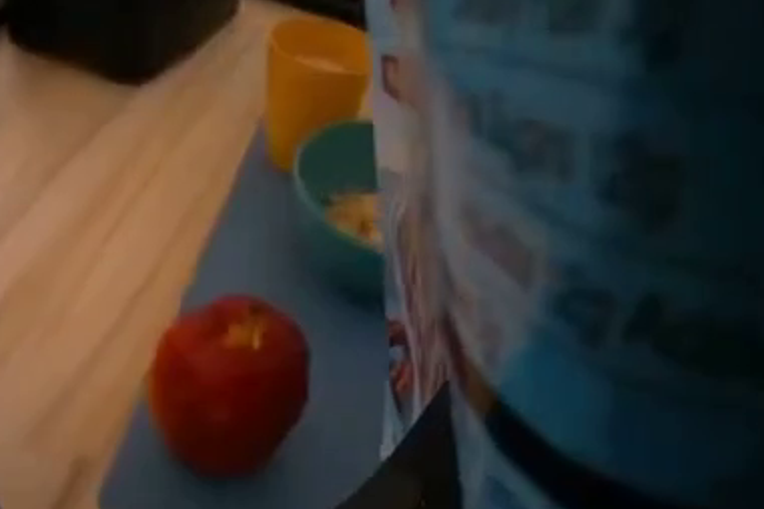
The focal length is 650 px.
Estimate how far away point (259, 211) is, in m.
0.485
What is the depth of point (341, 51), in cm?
50.2
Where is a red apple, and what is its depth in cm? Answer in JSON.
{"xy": [229, 381], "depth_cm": 28.5}
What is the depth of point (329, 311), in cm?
43.3
